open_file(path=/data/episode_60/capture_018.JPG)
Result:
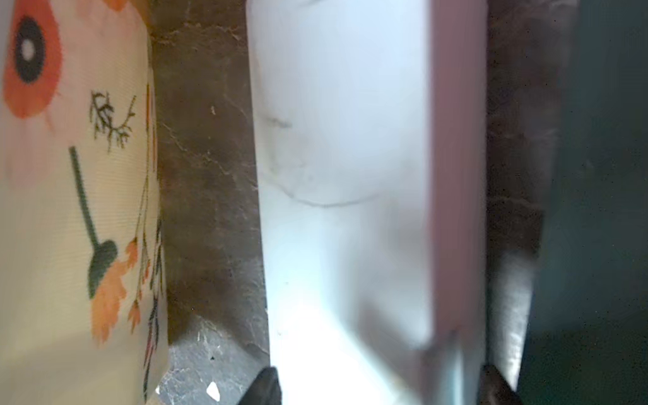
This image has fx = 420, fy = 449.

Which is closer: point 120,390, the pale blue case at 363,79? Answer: the pale blue case at 363,79
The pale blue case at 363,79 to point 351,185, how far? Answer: approx. 2.3 centimeters
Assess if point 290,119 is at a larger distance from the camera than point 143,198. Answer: no
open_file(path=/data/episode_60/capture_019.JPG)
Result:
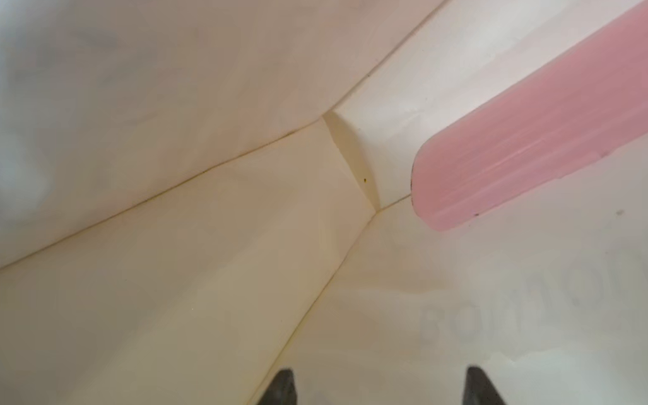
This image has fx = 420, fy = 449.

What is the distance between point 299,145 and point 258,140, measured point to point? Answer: approx. 4.4 centimeters
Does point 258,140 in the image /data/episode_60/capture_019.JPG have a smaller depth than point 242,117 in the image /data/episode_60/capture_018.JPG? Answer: no
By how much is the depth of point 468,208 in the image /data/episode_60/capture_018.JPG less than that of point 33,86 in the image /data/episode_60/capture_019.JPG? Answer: 3.7 centimeters
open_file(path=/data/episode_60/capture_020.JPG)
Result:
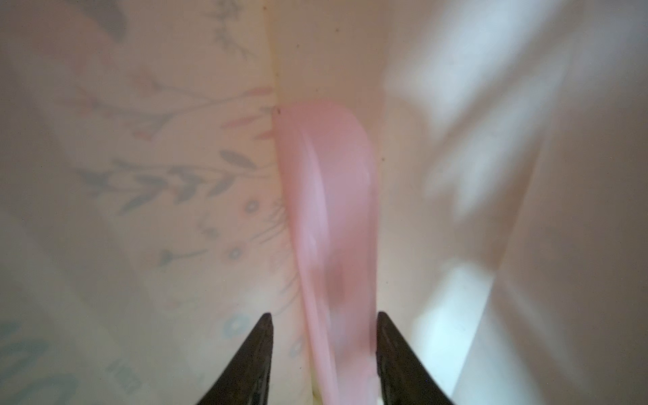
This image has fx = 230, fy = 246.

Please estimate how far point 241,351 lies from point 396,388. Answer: approx. 5.0 centimeters
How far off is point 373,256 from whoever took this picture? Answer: approx. 13.9 centimeters
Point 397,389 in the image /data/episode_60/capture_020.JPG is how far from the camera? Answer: approx. 7.0 centimeters
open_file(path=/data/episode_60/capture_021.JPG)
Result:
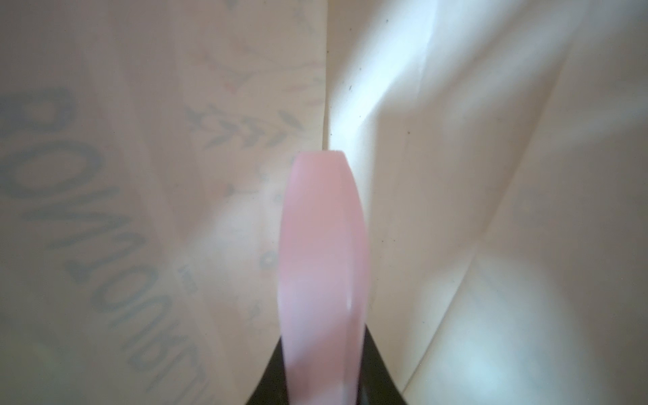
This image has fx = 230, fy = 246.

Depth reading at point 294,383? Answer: approx. 6.6 centimeters
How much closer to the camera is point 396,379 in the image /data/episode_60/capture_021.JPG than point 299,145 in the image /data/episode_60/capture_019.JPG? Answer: 8.7 centimeters
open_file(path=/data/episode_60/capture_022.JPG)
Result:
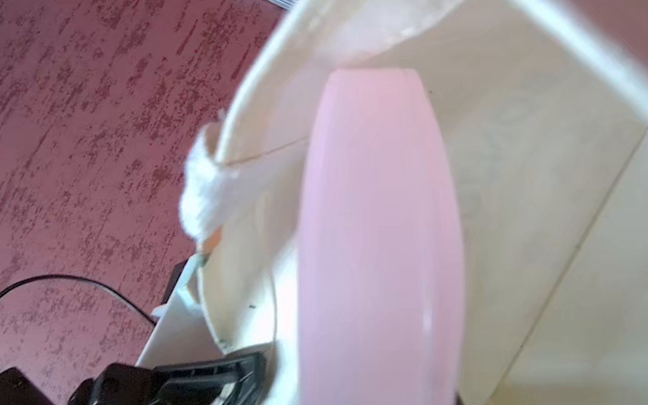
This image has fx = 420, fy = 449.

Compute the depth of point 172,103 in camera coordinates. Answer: approx. 66.8 centimeters
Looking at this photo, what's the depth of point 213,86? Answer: approx. 68.1 centimeters
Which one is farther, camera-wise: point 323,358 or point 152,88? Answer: point 152,88
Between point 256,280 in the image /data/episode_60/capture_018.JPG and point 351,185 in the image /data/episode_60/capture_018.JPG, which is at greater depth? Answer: point 256,280 in the image /data/episode_60/capture_018.JPG
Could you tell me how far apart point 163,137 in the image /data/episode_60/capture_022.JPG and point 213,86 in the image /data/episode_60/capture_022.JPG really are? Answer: approx. 10.5 centimeters
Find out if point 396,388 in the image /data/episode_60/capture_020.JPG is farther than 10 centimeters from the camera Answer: no
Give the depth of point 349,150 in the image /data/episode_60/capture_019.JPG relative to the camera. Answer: approx. 34.8 centimeters
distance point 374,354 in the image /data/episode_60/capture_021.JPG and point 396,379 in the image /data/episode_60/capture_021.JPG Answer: approx. 20.8 centimeters
